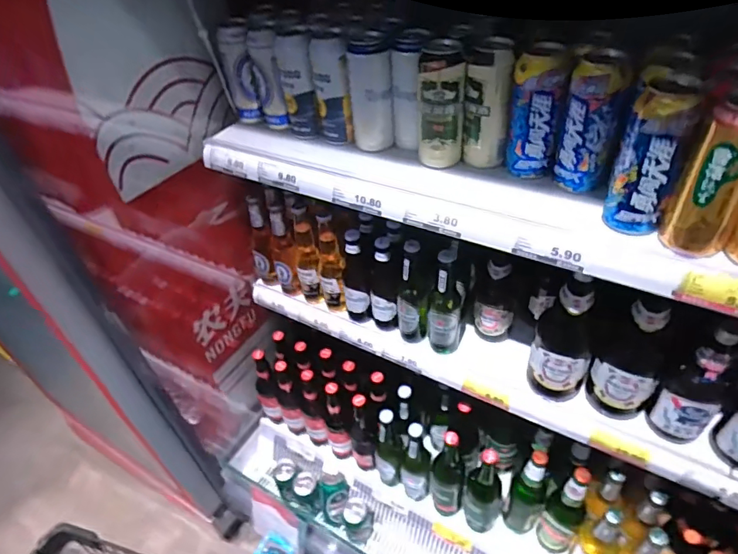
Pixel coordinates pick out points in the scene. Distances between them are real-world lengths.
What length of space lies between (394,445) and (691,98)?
86.9 centimetres

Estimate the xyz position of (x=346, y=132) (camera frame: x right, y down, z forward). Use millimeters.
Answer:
(-38, -242, 781)

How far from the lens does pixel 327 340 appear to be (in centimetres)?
115.4

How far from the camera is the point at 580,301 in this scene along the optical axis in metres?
0.664

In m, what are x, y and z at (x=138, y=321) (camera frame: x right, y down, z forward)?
(-0.665, 0.128, 1.352)

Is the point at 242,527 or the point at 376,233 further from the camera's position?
the point at 242,527

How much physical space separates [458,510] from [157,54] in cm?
111.9

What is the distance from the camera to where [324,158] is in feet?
2.591

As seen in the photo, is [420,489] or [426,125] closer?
[426,125]

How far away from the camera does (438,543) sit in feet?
3.707

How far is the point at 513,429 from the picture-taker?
1.065 meters

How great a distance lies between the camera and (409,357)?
0.934 m

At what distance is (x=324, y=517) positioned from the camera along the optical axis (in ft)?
3.838

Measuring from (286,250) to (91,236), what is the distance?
661 mm

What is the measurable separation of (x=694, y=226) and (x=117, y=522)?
6.765 ft

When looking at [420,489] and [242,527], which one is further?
[242,527]

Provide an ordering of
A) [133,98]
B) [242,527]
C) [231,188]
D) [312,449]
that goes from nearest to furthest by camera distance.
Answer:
[133,98] → [231,188] → [312,449] → [242,527]

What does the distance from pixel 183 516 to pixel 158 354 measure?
0.626m

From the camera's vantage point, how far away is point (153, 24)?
74.4 cm

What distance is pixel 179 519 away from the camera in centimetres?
161.1

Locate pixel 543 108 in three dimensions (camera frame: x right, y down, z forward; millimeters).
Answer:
(223, -215, 591)

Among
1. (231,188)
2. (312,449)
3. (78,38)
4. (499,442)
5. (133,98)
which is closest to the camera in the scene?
(78,38)

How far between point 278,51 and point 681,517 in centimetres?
110.9
